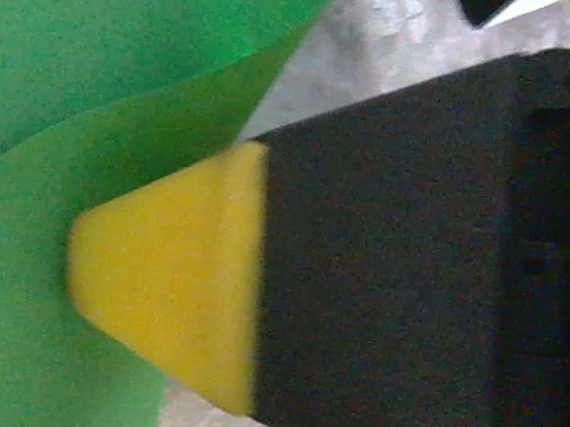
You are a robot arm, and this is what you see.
From the lens, point x=210, y=66 is about 119mm away.
Comparing point x=376, y=42 and point x=371, y=248, the smaller distance from the camera belongs to point x=371, y=248.
Point x=371, y=248 and point x=376, y=42 are 105mm apart.
In the real scene, point x=449, y=166 and point x=210, y=66 are separated by 61mm, point to point.
The distance from the camera to point x=449, y=166 comes out to 75mm.
Along the camera's viewing axis, point x=414, y=375 is 73mm out.
